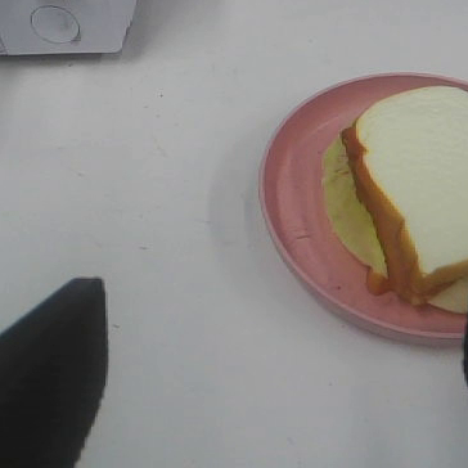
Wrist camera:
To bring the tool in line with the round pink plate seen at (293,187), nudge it right.
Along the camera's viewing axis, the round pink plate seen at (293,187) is 44.5 centimetres out.
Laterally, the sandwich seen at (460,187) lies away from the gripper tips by 11.1 centimetres to the right.
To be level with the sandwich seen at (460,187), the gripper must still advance 25.2 centimetres.
